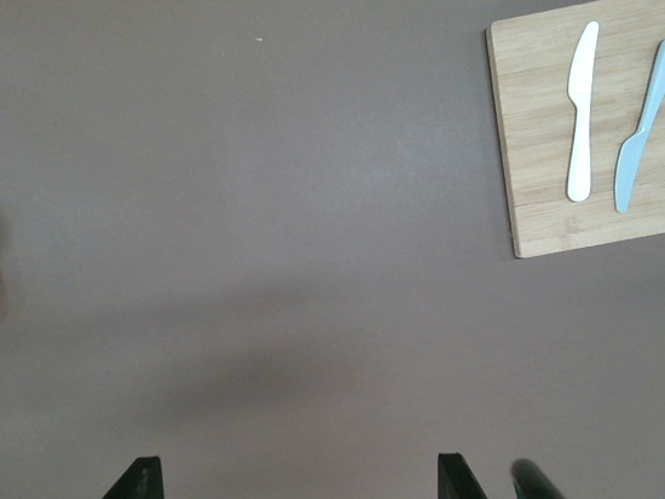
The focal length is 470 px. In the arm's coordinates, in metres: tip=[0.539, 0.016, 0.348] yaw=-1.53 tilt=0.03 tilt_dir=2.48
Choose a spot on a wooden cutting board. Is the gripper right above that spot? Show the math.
Wooden cutting board: at (535, 157)
Spot straight below the gripper: (323, 303)
Offset right in the image ≈ 0.220 m
Offset up in the image ≈ 0.149 m
Image right, in the arm's axes = (cos(yaw), sin(yaw)) = (cos(-1.53), sin(-1.53)) = (0.041, -0.999)
Image up, in the arm's axes = (-sin(yaw), cos(yaw)) = (0.999, 0.041)
Move = offset right · image right + offset up · image up = 0.220 · (0.041, -0.999) + 0.149 · (0.999, 0.041) = (0.158, -0.214) m
Goal = tip + move = (0.539, 0.016) + (0.158, -0.214) = (0.697, -0.198) m
Length of the move = √(0.158² + (-0.214)²) = 0.266 m
Lined up (within 0.02 m)? 0.266 ≥ 0.02, so no
